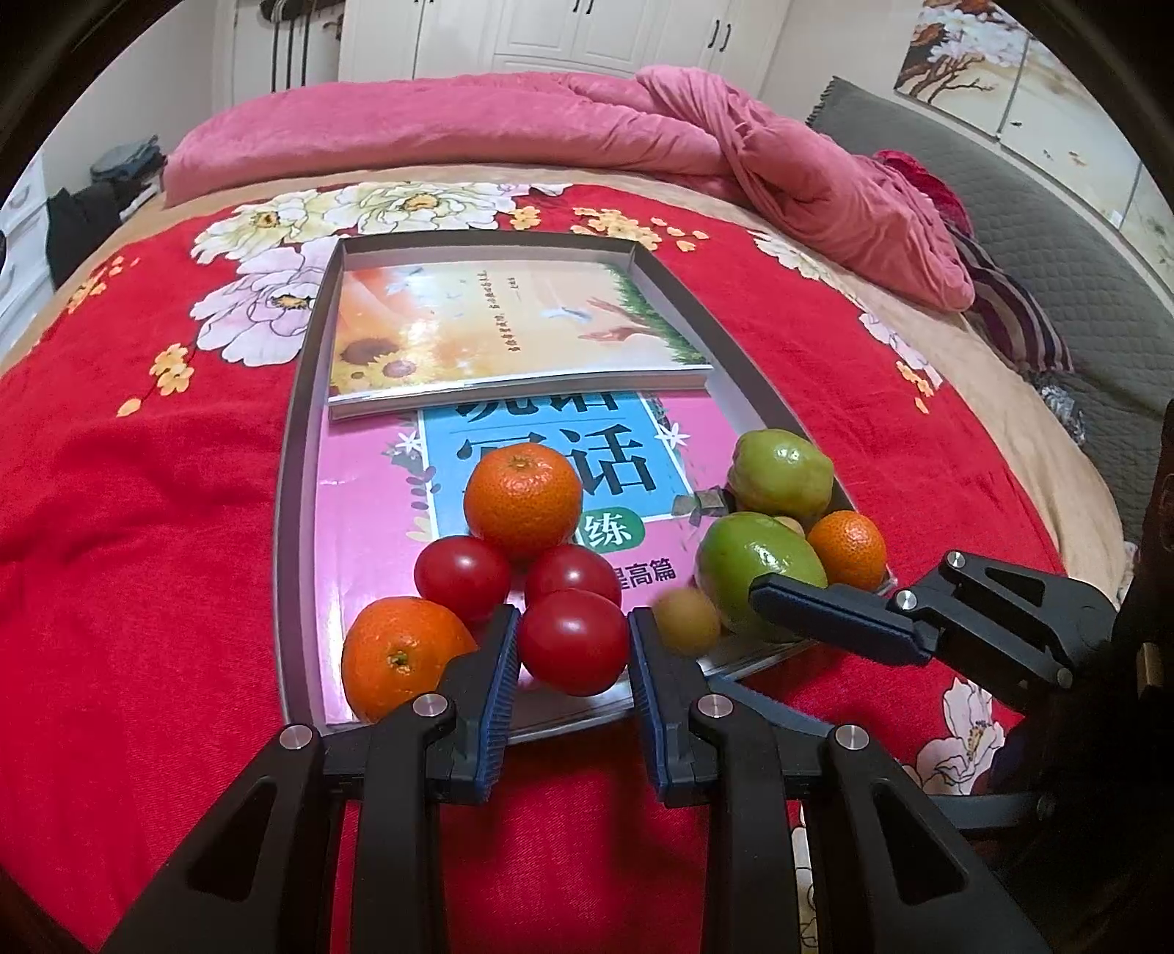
### What's the straight distance from the red tomato @ x=572, y=637 over to the orange @ x=401, y=643, in cm?
4.1 centimetres

### For a two-finger grasp, how wide is the red tomato @ x=572, y=637, in cm?
2.7 centimetres

### How far away does the orange @ x=401, y=643 sit from the point where this was shot, in cm?
9.8 centimetres

### For the pink duvet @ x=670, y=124 and the sunflower book @ x=438, y=332, whose distance to the camera is larger?
The pink duvet

